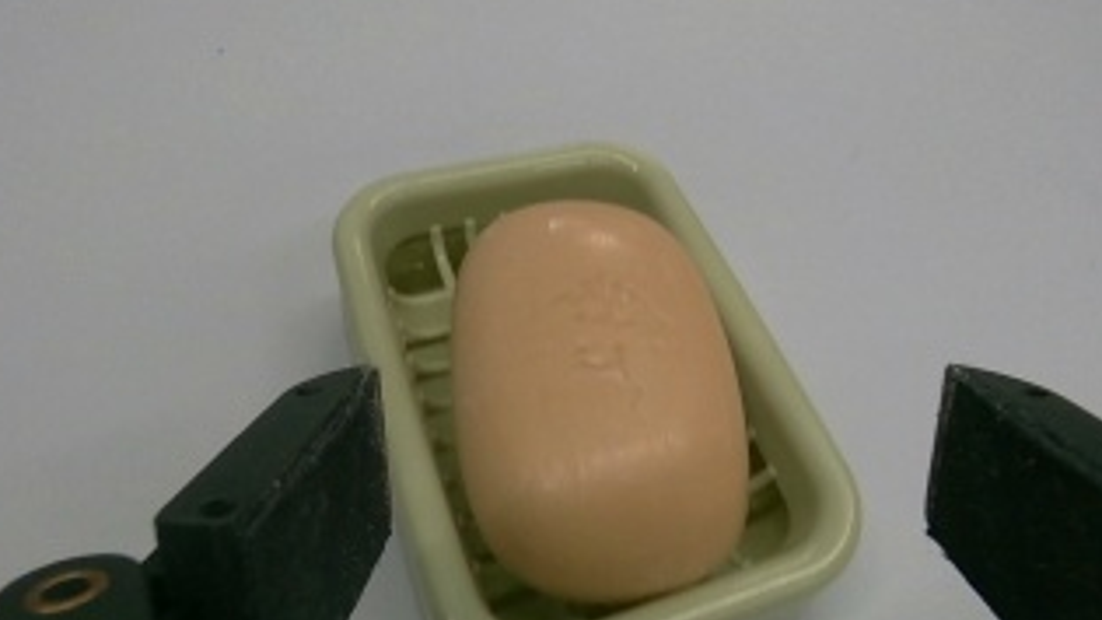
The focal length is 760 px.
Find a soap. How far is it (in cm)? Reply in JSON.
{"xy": [599, 401], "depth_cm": 13.6}
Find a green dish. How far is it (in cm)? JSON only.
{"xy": [435, 232], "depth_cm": 18.7}
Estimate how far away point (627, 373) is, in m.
0.14
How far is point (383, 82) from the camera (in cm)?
24.8
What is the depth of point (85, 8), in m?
0.25
